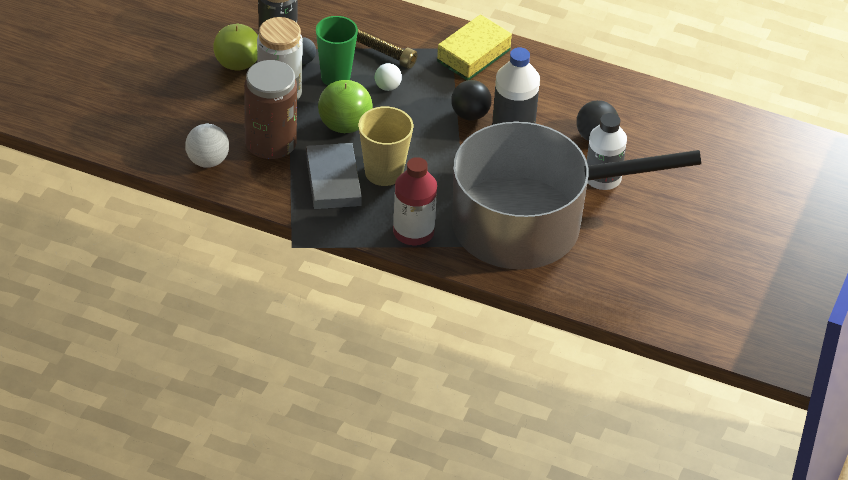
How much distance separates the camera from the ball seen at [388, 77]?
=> 13.4 ft.
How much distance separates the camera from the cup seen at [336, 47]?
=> 13.3 ft.
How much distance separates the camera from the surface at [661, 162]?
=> 12.6 ft.
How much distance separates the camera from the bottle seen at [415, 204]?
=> 12.6 ft.
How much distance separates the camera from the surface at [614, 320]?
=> 12.5 ft.
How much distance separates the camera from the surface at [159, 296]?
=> 15.6 ft.
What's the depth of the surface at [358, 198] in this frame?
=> 12.9 ft.
